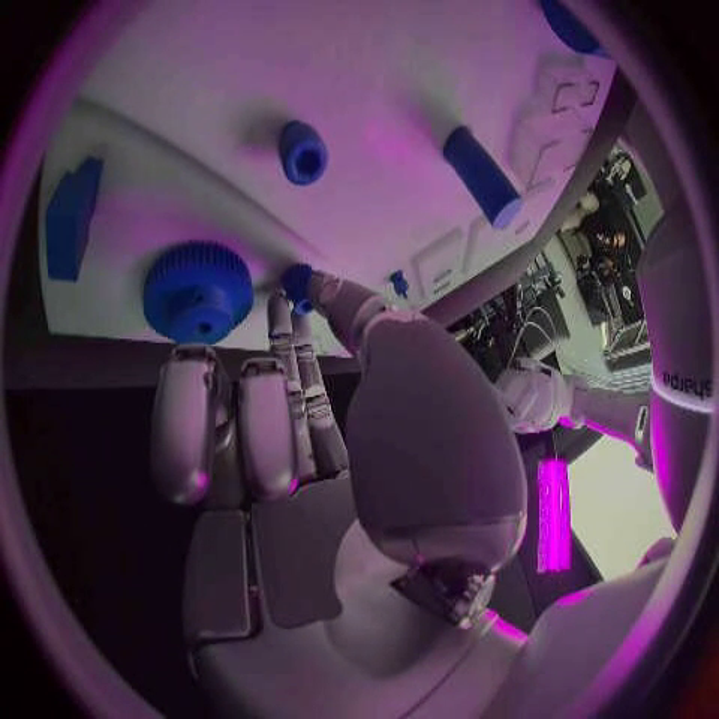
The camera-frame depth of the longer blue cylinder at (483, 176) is 5.9 cm.
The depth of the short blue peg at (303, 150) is 4.3 cm.
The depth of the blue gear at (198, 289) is 7.5 cm.
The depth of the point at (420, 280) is 21.4 cm.
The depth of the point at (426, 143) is 6.6 cm.
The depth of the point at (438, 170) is 8.2 cm.
